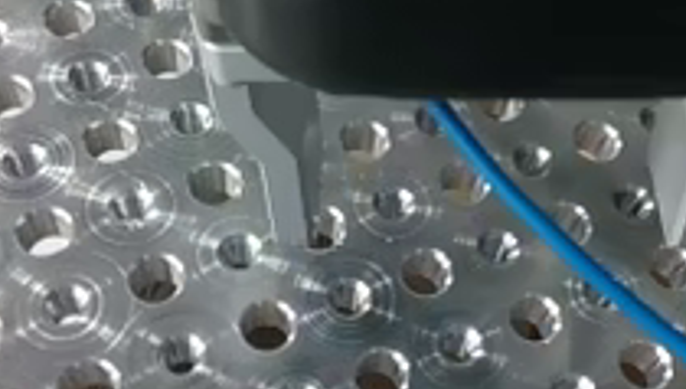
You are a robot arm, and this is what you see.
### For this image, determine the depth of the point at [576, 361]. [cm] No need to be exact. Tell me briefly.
17 centimetres.

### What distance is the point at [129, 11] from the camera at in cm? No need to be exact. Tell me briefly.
It's 19 centimetres away.

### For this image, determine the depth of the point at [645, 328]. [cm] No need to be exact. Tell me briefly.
16 centimetres, roughly.

